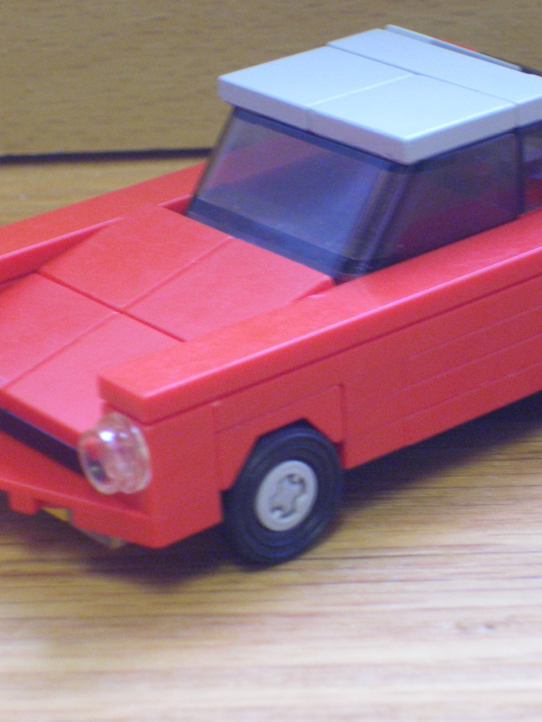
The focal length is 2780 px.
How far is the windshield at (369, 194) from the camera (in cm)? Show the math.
Edges: (197, 185), (520, 212)
True size ≈ 3.6 cm
Size in pixels = sqrt((520 - 197)^2 + (212 - 185)^2) = 324 px
Distance from the camera = focal length * true size / size in pixels = 2780 * 3.6 / 324 = 30.9 cm
